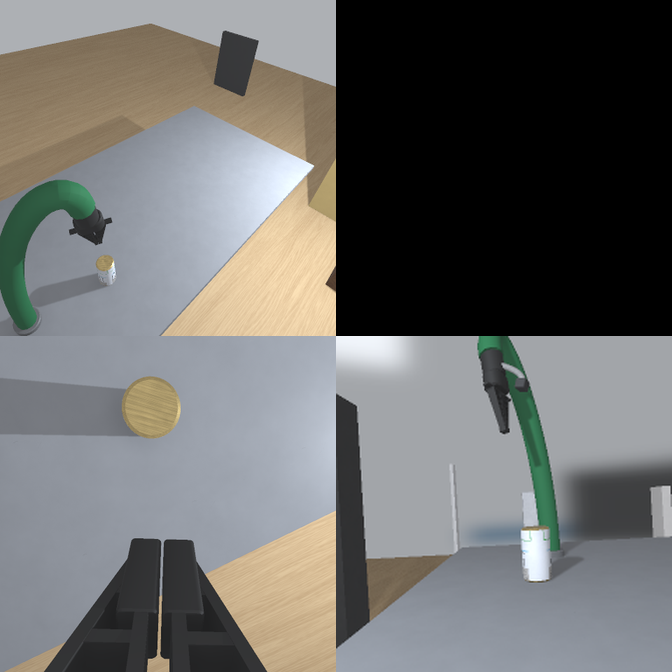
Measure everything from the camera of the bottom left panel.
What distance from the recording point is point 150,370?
0.41m

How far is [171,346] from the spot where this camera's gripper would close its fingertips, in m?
0.40

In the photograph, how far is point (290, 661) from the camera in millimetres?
1440

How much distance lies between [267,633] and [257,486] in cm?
116.6

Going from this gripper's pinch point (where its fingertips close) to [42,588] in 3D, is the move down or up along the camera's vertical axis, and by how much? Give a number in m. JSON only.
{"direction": "down", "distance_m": 0.122}

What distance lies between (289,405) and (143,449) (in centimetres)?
24.3

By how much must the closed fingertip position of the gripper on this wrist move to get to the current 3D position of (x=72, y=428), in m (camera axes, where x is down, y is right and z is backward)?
(-0.133, -0.140, -0.319)

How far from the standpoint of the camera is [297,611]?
1368 millimetres

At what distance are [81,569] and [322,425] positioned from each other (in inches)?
18.40

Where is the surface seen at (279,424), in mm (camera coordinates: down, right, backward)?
(-130, 180, -458)

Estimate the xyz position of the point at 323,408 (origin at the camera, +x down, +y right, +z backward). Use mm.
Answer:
(-155, 253, -460)

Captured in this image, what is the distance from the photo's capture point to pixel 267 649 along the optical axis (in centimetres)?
140.4

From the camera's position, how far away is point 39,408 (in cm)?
41.1

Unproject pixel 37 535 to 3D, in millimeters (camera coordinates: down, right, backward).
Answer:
(51, -210, -456)

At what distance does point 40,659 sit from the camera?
1265mm

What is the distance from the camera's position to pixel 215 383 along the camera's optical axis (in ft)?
1.41

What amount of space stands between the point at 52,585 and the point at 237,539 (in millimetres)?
328

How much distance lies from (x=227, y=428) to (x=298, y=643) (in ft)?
4.53

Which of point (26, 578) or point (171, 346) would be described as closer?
point (171, 346)

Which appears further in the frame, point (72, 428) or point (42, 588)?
point (42, 588)

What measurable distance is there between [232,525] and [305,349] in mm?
298

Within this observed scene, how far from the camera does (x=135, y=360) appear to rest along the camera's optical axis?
0.41 m

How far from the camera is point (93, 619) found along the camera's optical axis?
0.07 meters
